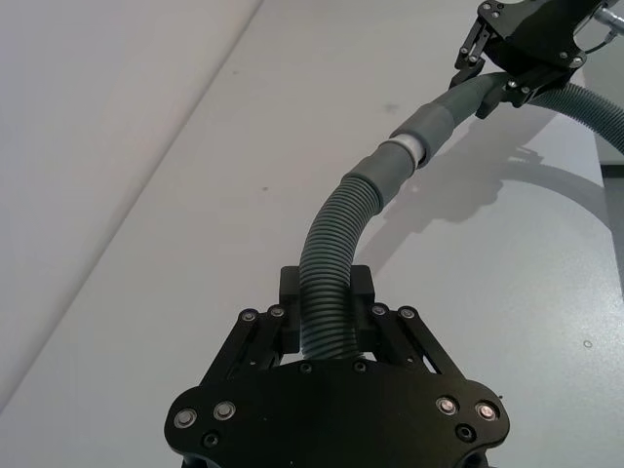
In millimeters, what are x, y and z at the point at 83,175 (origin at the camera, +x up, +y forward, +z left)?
(60, 377, 226)

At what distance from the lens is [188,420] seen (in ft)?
0.335

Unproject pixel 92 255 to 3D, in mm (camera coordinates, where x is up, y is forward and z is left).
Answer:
(-21, 399, 229)

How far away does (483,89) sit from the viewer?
272 millimetres

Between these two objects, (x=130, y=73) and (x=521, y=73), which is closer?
(x=521, y=73)

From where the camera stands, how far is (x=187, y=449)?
9.5 cm

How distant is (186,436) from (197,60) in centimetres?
56.2

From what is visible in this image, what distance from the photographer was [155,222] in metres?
0.416

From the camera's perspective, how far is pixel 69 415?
11.33 inches

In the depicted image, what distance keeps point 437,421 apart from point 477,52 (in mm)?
283

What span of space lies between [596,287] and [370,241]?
18.3 centimetres

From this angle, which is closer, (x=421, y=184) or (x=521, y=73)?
(x=521, y=73)

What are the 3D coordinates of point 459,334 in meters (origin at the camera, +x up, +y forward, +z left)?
(-0.076, 0.291, -0.113)

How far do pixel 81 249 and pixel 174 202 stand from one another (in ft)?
0.344

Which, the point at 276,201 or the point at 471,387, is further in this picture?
the point at 276,201

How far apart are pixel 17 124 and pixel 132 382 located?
22.7 cm

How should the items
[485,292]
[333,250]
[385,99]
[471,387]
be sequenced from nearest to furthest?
[471,387] < [333,250] < [485,292] < [385,99]

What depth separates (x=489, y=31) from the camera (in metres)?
0.291

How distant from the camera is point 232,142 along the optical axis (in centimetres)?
48.8

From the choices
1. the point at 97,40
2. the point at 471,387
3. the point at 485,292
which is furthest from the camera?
the point at 97,40

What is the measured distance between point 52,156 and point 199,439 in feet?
1.116

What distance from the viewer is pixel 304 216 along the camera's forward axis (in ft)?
1.312

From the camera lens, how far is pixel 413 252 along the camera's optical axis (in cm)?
34.6
